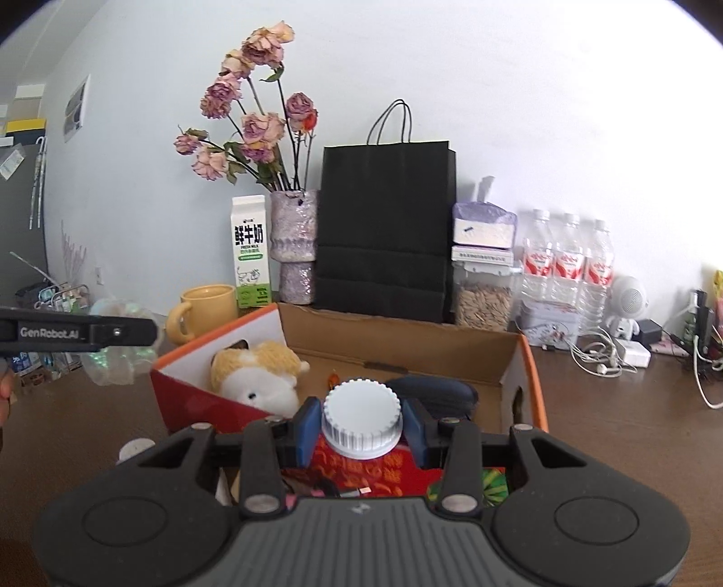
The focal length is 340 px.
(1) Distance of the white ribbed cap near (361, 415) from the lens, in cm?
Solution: 12.6
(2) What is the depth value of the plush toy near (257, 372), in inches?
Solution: 11.9
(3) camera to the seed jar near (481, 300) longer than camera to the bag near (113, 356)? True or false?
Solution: True.
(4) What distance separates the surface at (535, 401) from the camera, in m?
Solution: 0.225
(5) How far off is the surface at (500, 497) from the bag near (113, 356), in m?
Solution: 0.262
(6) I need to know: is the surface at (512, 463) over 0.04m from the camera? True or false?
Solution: True.
